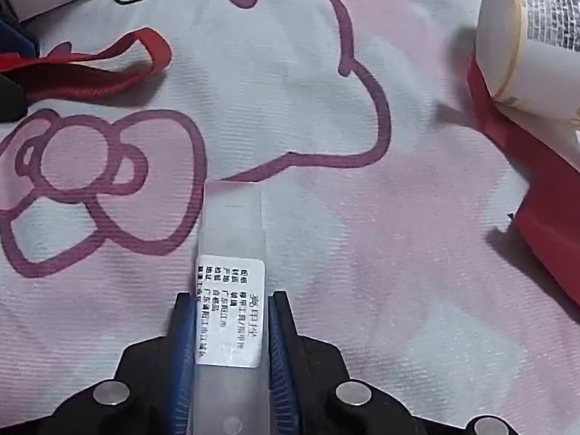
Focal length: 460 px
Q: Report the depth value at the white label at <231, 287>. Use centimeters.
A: I'd say 11.7 centimeters.
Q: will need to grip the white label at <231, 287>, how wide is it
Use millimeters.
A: I'd put it at 17 millimeters.
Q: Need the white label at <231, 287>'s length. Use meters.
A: Probably 0.029 meters.
